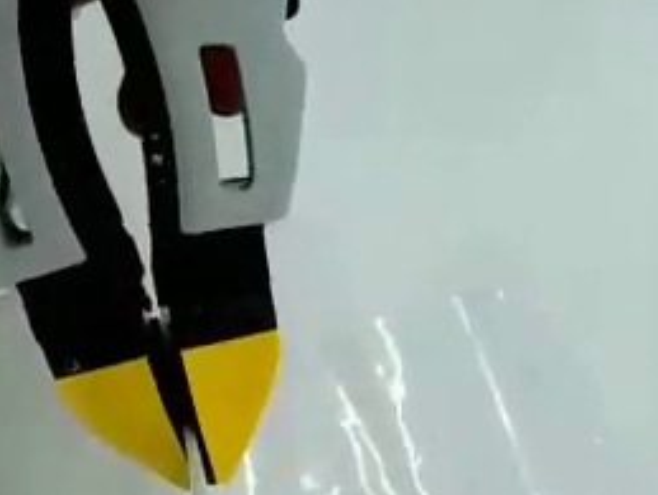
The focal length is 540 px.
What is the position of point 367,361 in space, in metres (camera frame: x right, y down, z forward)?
(0.016, 0.045, 0.212)

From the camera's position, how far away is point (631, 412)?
0.767 ft

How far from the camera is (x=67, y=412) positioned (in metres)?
0.17

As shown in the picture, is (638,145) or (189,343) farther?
(638,145)

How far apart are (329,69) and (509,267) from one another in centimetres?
16.0

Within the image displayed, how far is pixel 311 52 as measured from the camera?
0.33 m

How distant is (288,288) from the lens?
0.22 m

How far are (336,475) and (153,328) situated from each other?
107mm

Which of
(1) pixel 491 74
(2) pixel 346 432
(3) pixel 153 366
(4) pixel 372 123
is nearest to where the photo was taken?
(3) pixel 153 366

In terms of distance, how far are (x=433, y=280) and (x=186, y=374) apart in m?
0.16

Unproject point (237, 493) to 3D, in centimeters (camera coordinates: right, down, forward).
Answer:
(-2.8, 8.5, 16.8)

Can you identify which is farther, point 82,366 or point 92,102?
point 92,102

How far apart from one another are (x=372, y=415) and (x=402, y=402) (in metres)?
0.01

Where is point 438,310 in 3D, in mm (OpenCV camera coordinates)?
(49, 28, 236)

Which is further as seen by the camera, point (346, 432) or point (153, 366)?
point (346, 432)

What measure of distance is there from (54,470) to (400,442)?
0.13 metres

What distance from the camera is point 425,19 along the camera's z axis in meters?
0.40

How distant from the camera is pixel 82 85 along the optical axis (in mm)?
266

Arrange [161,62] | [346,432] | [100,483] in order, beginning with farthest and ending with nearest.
[346,432] > [100,483] > [161,62]

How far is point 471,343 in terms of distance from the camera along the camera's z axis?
230mm

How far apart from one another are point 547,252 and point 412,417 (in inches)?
5.16

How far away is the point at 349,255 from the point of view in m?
0.24

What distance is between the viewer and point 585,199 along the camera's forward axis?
317 millimetres
